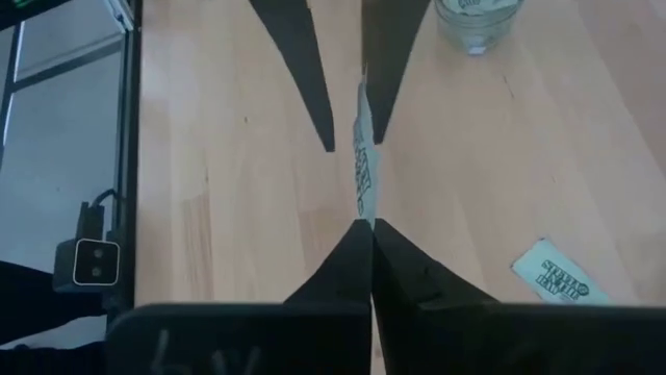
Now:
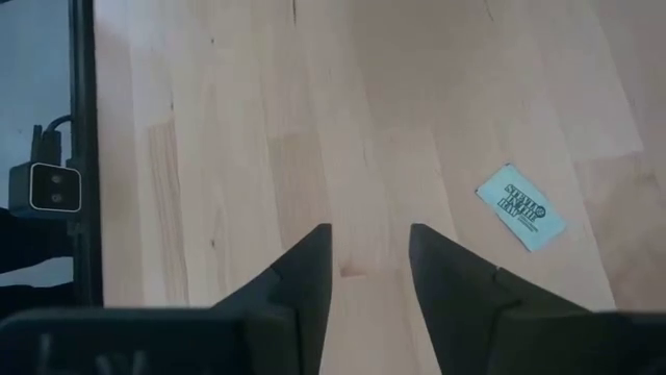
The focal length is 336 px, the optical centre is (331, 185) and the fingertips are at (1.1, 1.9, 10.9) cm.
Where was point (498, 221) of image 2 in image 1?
[538, 298]
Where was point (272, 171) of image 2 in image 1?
[303, 244]
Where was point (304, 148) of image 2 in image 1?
[334, 222]
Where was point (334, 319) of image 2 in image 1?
out of view
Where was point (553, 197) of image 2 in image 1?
[595, 275]
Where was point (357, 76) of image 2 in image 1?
[384, 154]
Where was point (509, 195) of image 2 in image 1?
[547, 271]
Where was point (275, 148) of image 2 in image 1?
[305, 221]
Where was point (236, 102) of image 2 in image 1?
[268, 177]
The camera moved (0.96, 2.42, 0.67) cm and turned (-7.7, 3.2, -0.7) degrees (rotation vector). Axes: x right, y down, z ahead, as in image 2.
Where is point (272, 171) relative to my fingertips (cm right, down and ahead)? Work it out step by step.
Same point in image 1: (303, 244)
Lens distortion: small
Without the rotation = (303, 244) rotated by (7.7, -3.2, 0.7) degrees = (284, 198)
Shift in y = 198 − 171 = 27 px
Pixels from centre = 198 − 185 = 13 px
Depth = (focal length × move down − pixels from centre × move ahead) ÷ shift = (336 × 2.42 − 13 × 0.67) ÷ 27 = (813.12 − 8.71) ÷ 27 = 804.41 ÷ 27 = 29.8 cm
Right of the camera = (x − centre x) × depth ÷ focal length = (272 − 331) × 29.8 ÷ 336 = -5.2 cm
Down from the camera = (y − centre y) × depth ÷ focal length = (171 − 185) × 29.8 ÷ 336 = -1.2 cm
Offset = (right, down, depth) − fingertips = (-5.2, -1.2, 29.8) − (1.1, 1.9, 10.9) = (-6.3, -3.1, 18.9) cm
Is that point where the fingertips would close? no
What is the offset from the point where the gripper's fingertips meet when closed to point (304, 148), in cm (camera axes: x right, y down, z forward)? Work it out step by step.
Same point in image 1: (334, 222)
Lens distortion: small
Without the rotation = (334, 222) rotated by (7.7, -3.2, 0.7) degrees = (315, 177)
Shift in y = 177 − 148 = 29 px
Pixels from centre = 177 − 185 = -8 px
Depth = (focal length × move down − pixels from centre × move ahead) ÷ shift = (336 × 2.42 − (-8) × 0.67) ÷ 29 = (813.12 − (-5.36)) ÷ 29 = 818.48 ÷ 29 = 28.2 cm
Right of the camera = (x − centre x) × depth ÷ focal length = (304 − 331) × 28.2 ÷ 336 = -2.3 cm
Down from the camera = (y − centre y) × depth ÷ focal length = (148 − 185) × 28.2 ÷ 336 = -3.1 cm
Offset = (right, down, depth) − fingertips = (-2.3, -3.1, 28.2) − (1.1, 1.9, 10.9) = (-3.4, -5.0, 17.3) cm
Is that point where the fingertips would close? no
